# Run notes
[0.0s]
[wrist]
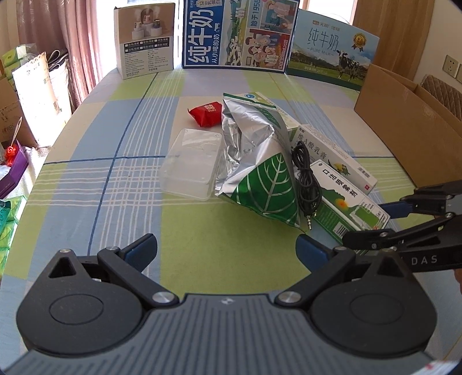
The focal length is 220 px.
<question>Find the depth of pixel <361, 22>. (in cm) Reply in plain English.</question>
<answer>The camera depth at pixel <361, 22> is 48.2 centimeters.</answer>
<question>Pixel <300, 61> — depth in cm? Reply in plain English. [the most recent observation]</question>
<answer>Along the camera's viewing axis, pixel <300, 61> is 49.7 centimeters out.</answer>
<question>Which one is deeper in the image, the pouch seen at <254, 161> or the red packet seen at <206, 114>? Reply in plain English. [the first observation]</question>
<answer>Of the red packet seen at <206, 114> and the pouch seen at <254, 161>, the one sitting further away is the red packet.</answer>
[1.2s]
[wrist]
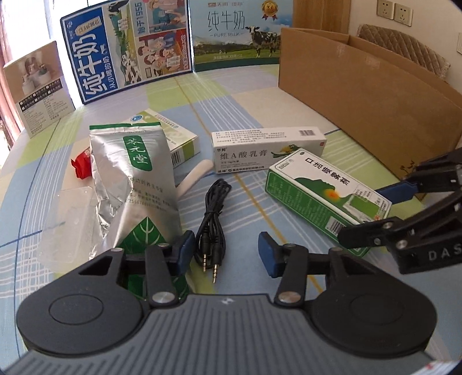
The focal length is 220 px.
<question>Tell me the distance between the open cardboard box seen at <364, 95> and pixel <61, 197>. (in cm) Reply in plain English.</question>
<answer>The Euclidean distance from the open cardboard box seen at <364, 95> to pixel <61, 197> measures 40.8 centimeters.</answer>
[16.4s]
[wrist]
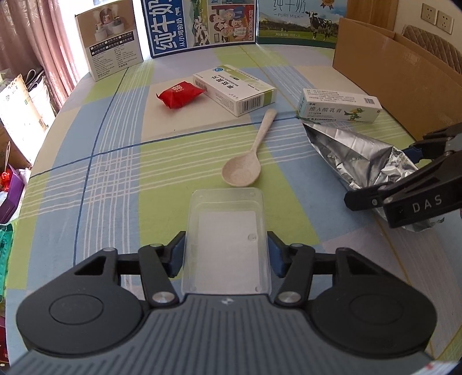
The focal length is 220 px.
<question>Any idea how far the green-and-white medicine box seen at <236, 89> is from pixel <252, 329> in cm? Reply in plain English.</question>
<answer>Measured in 3D, the distance from the green-and-white medicine box seen at <236, 89> to pixel <252, 329> is 28.3 centimeters.</answer>
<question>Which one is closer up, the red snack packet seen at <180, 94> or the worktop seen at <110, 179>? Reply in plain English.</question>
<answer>In the comparison between the red snack packet seen at <180, 94> and the worktop seen at <110, 179>, the closer to the camera is the worktop.</answer>
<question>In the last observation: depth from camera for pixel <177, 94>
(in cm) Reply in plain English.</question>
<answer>Pixel <177, 94> has a depth from the camera of 28.0 centimeters.</answer>
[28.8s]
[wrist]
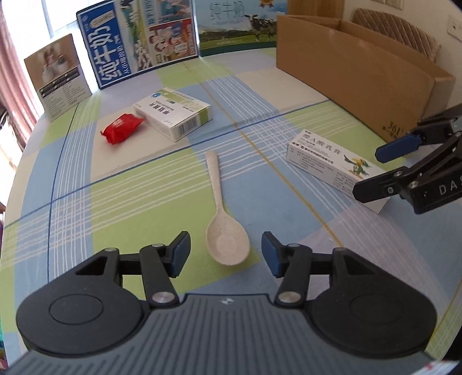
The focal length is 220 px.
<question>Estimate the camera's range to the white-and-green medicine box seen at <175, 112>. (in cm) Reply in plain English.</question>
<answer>Along the camera's viewing axis, the white-and-green medicine box seen at <175, 112> is 28.2 centimeters out.</answer>
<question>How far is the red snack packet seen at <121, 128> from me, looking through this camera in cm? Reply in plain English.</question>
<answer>The camera is separated from the red snack packet seen at <121, 128> by 28.1 centimeters.</answer>
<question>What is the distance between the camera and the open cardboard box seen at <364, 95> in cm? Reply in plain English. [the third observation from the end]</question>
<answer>Seen from the camera, the open cardboard box seen at <364, 95> lies at a depth of 22.4 centimeters.</answer>
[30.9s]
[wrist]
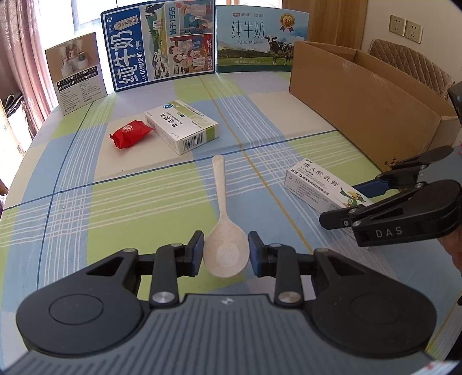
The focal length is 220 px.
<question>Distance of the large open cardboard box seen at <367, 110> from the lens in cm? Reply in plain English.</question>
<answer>The distance between the lens and the large open cardboard box seen at <367, 110> is 26.3 centimeters.</answer>
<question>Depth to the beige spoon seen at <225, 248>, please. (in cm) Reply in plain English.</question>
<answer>The beige spoon seen at <225, 248> lies at roughly 15.6 centimeters from the camera.</answer>
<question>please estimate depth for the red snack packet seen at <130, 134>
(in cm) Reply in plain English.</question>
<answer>Looking through the camera, the red snack packet seen at <130, 134> is about 29.6 centimeters away.</answer>
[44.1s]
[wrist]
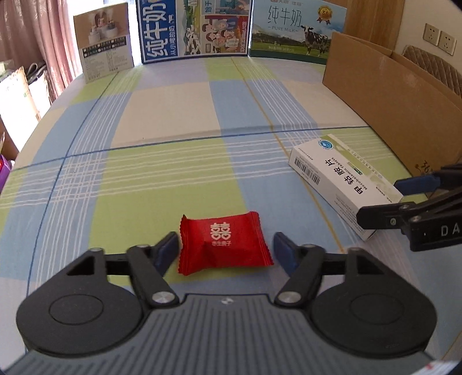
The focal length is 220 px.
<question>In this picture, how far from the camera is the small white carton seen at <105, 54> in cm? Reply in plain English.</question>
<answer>The camera is separated from the small white carton seen at <105, 54> by 38.1 centimeters.</answer>
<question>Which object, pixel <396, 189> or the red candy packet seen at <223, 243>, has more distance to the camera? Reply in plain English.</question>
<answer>Of pixel <396, 189> and the red candy packet seen at <223, 243>, the one farther from the camera is pixel <396, 189>.</answer>
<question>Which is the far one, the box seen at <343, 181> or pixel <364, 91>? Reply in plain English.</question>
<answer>As for the box seen at <343, 181> and pixel <364, 91>, the farther away is pixel <364, 91>.</answer>
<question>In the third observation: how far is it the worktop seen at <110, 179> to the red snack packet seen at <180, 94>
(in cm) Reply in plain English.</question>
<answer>Going straight from the worktop seen at <110, 179> to the red snack packet seen at <180, 94> covers 15.3 centimeters.</answer>
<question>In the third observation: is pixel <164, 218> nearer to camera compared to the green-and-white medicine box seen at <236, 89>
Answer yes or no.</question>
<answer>Yes</answer>
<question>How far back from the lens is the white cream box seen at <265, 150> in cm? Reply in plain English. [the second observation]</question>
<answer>The camera sees the white cream box seen at <265, 150> at a depth of 21.5 centimeters.</answer>
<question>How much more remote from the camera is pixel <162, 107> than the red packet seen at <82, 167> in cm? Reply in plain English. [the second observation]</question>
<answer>From the viewpoint, pixel <162, 107> is farther than the red packet seen at <82, 167> by approximately 12.8 centimeters.</answer>
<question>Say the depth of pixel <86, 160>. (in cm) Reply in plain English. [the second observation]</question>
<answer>Pixel <86, 160> sits 22.3 centimeters from the camera.</answer>
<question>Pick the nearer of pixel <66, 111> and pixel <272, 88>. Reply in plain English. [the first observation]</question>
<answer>When pixel <66, 111> and pixel <272, 88> are compared by distance to the camera, the closer is pixel <272, 88>.</answer>
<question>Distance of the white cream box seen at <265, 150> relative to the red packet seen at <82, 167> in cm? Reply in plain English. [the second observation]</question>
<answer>The direct distance between the red packet seen at <82, 167> and the white cream box seen at <265, 150> works out to 21.5 centimeters.</answer>
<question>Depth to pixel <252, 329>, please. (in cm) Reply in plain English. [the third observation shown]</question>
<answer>Pixel <252, 329> lies at roughly 4.7 centimeters from the camera.</answer>
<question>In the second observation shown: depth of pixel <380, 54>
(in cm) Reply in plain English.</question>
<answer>The z-distance from the camera to pixel <380, 54> is 30.9 centimeters.</answer>
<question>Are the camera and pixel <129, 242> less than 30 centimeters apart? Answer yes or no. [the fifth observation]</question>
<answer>Yes</answer>
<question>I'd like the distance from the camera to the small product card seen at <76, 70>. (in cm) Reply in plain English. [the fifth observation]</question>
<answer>From where the picture was taken, the small product card seen at <76, 70> is about 36.3 centimeters away.</answer>
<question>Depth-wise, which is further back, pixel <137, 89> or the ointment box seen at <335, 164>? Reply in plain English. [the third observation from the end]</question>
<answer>Of pixel <137, 89> and the ointment box seen at <335, 164>, the more remote from the camera is pixel <137, 89>.</answer>
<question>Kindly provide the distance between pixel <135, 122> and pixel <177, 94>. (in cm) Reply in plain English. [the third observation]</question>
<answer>The real-world distance between pixel <135, 122> and pixel <177, 94> is approximately 7.0 centimeters.</answer>
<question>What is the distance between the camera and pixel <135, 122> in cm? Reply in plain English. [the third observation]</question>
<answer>The depth of pixel <135, 122> is 28.1 centimeters.</answer>
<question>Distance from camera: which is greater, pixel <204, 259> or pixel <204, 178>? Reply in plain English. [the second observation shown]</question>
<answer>Of the two, pixel <204, 259> and pixel <204, 178>, the farther is pixel <204, 178>.</answer>
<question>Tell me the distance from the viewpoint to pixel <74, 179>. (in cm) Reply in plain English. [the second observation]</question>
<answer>The camera sees pixel <74, 179> at a depth of 23.1 centimeters.</answer>
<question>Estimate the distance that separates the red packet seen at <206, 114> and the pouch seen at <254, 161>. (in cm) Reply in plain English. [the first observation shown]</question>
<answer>The vector from the red packet seen at <206, 114> to the pouch seen at <254, 161> has a length of 14.9 centimeters.</answer>
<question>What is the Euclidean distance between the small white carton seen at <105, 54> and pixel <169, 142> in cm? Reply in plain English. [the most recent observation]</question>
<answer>distance from the small white carton seen at <105, 54> to pixel <169, 142> is roughly 35.5 centimeters</answer>
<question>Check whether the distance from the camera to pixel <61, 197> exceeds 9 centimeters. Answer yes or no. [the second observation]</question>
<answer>Yes</answer>
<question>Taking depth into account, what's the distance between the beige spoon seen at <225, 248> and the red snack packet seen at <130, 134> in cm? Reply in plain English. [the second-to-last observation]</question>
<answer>Between the beige spoon seen at <225, 248> and the red snack packet seen at <130, 134>, the distance is 23.6 centimeters.</answer>
